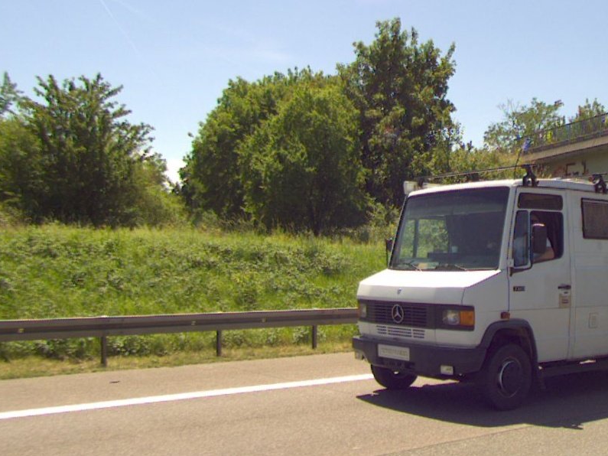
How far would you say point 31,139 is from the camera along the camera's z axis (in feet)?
109

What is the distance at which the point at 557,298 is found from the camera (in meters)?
8.41

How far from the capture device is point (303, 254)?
20.7 meters

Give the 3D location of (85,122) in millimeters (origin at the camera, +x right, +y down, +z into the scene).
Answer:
(-8418, -3914, 31337)

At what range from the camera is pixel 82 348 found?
1410 centimetres

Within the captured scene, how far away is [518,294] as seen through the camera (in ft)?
26.5

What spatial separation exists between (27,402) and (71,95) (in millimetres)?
26067

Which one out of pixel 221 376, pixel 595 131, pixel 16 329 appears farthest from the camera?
pixel 595 131

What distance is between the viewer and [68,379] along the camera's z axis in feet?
34.4

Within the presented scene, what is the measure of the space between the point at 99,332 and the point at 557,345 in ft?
23.3

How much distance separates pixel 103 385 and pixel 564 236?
5.96m

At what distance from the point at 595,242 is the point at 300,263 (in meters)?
11.7

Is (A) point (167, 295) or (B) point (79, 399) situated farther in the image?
(A) point (167, 295)

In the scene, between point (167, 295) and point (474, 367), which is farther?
point (167, 295)

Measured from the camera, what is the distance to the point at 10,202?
103 feet

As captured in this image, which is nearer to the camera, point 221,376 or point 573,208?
point 573,208

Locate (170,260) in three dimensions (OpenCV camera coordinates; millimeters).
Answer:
(-3038, 747, 18164)

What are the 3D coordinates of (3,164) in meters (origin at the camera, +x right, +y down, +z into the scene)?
(-11.72, -2.39, 32.04)

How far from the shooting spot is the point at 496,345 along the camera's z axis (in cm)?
783

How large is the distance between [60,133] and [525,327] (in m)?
26.9

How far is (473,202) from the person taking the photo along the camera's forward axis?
9409mm

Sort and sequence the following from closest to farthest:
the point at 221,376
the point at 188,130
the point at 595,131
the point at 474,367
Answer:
the point at 474,367 < the point at 221,376 < the point at 595,131 < the point at 188,130

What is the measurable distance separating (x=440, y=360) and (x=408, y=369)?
1141mm
